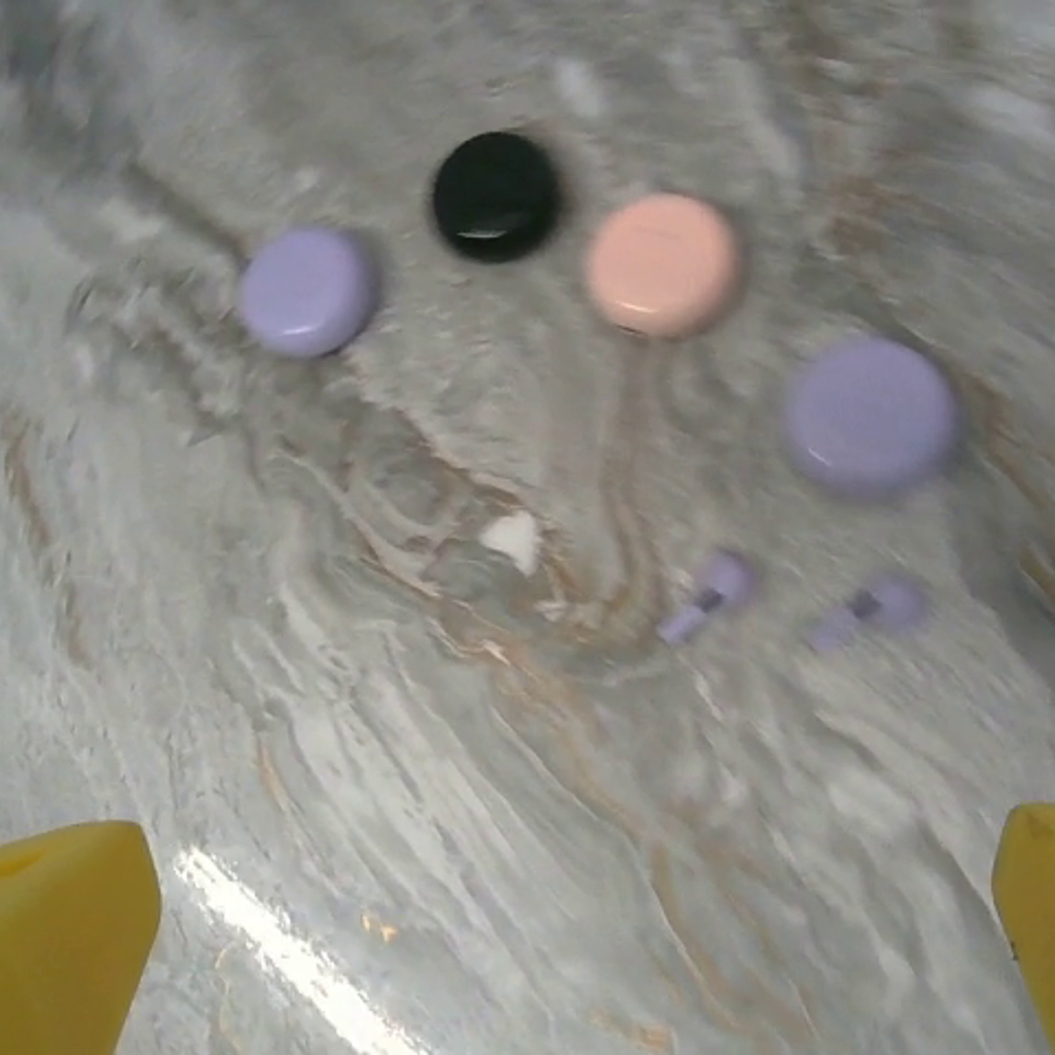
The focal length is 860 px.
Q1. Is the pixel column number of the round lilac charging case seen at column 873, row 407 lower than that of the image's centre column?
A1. no

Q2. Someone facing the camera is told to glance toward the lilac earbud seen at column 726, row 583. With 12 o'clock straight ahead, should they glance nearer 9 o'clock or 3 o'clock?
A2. 9 o'clock

